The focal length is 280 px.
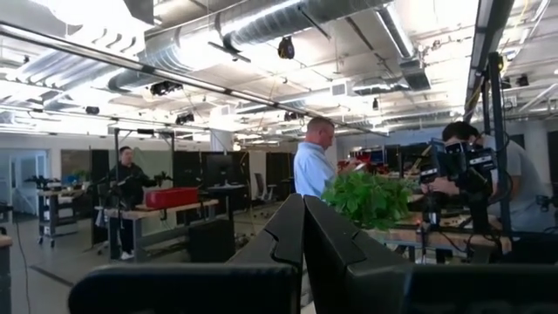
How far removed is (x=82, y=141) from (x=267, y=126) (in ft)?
11.265

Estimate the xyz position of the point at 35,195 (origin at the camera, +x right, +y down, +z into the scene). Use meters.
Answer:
(-4.296, 0.631, 4.875)

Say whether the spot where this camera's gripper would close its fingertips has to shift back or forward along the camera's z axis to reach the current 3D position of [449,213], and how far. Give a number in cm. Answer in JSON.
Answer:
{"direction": "forward", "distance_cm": 166.3}

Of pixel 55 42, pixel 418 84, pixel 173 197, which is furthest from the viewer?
pixel 418 84

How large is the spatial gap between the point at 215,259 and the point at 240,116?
2929mm

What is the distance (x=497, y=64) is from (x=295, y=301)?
2101 mm

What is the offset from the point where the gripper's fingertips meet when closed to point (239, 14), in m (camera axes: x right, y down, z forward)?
(-0.434, -1.489, 2.732)

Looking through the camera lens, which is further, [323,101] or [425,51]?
[323,101]

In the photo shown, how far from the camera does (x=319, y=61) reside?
177.03 inches

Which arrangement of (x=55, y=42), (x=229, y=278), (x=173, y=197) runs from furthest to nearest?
(x=173, y=197), (x=55, y=42), (x=229, y=278)

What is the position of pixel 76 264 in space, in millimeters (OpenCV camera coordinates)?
(-2679, 1373, 3649)

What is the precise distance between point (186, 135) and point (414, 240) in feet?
15.145

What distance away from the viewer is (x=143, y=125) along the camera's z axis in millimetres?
5241

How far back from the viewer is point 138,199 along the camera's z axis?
3763mm

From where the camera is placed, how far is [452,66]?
14.674ft

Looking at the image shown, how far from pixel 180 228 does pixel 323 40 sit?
10.574 feet

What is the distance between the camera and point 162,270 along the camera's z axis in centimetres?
3.4

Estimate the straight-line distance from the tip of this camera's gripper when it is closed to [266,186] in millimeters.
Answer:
5419

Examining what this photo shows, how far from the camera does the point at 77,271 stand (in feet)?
11.281

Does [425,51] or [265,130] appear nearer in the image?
[425,51]

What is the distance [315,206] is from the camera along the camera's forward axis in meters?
0.093

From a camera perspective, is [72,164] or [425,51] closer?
[425,51]

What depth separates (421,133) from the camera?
17.335ft

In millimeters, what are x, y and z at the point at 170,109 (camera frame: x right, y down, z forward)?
(-2151, -974, 5466)

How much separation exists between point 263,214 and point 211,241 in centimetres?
195.1

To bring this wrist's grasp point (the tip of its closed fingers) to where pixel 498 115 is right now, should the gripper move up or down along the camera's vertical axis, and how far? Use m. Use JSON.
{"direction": "up", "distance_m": 0.268}

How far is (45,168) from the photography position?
493.0 centimetres
